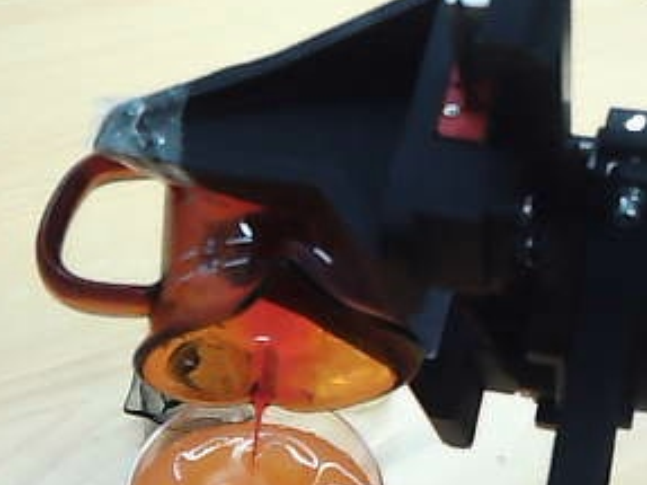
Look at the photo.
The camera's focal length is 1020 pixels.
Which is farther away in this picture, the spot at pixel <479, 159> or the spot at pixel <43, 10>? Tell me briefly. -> I think the spot at pixel <43, 10>.
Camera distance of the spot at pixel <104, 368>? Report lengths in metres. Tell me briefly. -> Estimated at 0.532 metres.
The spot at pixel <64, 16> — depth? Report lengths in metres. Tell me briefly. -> 0.751 metres from the camera.
